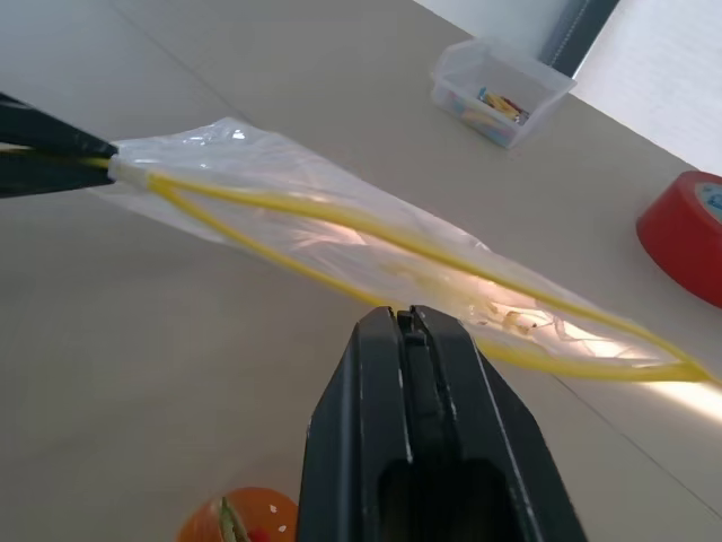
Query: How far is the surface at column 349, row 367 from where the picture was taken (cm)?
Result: 7.0 centimeters from the camera.
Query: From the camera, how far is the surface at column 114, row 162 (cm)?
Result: Depth: 14.2 centimeters.
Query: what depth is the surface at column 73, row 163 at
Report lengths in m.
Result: I'd estimate 0.138 meters.
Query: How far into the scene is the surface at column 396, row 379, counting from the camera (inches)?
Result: 2.6 inches or so.
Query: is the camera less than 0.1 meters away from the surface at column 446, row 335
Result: yes
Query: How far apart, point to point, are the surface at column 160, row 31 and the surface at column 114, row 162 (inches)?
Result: 12.1 inches
